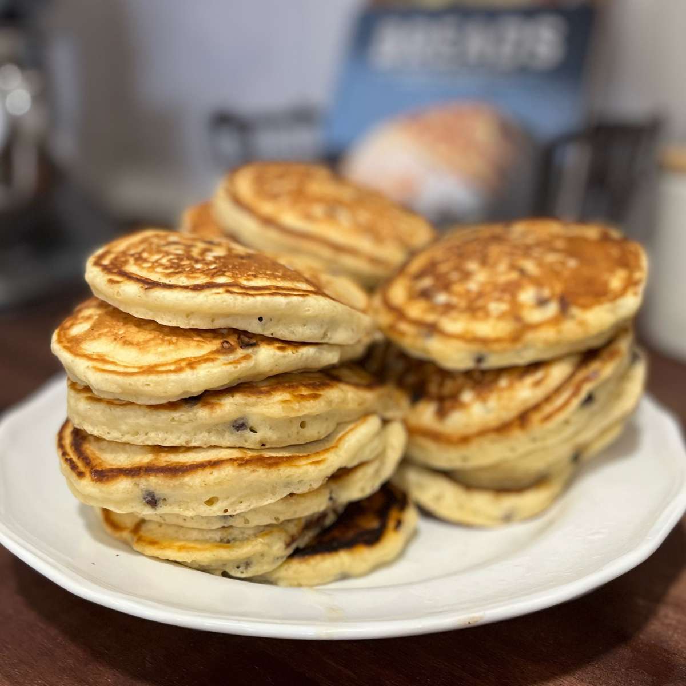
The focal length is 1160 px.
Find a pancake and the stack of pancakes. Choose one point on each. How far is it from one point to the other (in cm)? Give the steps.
Pancake: at (242, 411), depth ≈ 36.0 cm
Stack of pancakes: at (230, 411), depth ≈ 35.7 cm
Gap in the image plane ≈ 0.3 cm
Depth gap = 36.0 - 35.7 = 0.3 cm
Distance = √(gap in the image plane² + depth gap²) = √(0.3² + 0.3²) = 0.4 cm
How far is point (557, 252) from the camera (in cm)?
44.6
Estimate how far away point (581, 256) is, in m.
0.442
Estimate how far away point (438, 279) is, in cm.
44.6
